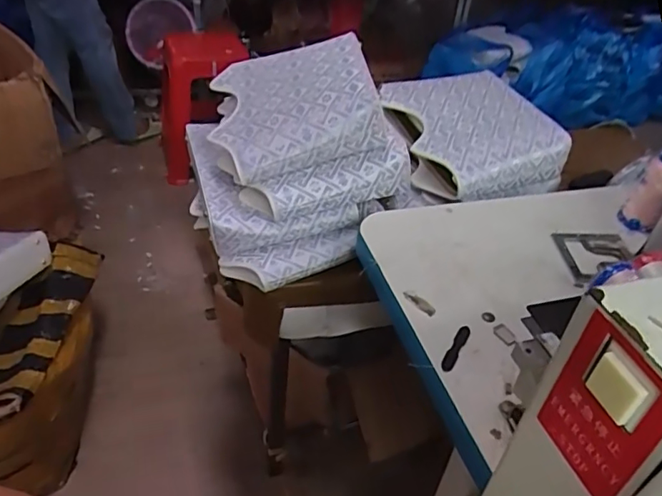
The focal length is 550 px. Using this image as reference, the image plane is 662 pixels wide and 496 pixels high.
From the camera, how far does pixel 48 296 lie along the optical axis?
4.162 feet

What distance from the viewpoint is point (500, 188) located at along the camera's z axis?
2.979 feet

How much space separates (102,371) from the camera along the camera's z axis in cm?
141.3

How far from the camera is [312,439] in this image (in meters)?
1.244

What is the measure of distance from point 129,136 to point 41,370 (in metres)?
1.495

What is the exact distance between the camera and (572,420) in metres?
0.171

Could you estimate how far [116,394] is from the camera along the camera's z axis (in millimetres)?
1386

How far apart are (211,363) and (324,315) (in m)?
0.684

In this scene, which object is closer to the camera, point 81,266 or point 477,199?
point 477,199

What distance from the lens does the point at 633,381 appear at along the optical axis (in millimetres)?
144

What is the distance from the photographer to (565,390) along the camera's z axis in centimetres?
17.1

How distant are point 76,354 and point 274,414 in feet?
1.451

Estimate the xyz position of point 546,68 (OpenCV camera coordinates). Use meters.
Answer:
(0.955, -0.796, 2.423)

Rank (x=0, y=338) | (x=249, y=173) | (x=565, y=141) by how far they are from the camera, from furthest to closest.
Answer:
(x=0, y=338) → (x=565, y=141) → (x=249, y=173)

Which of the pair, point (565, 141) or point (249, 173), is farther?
point (565, 141)

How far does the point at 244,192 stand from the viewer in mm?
843

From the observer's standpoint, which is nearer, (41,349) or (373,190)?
(373,190)

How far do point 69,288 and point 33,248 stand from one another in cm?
12.6

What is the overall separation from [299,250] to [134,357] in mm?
830

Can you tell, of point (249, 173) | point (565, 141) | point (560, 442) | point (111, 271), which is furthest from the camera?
point (111, 271)

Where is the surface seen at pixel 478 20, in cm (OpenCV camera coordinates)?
(71.0, -109.5, 263.2)

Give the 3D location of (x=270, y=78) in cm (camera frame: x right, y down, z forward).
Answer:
(-10.1, -28.5, 91.7)

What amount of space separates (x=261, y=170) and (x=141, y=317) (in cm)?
93.5
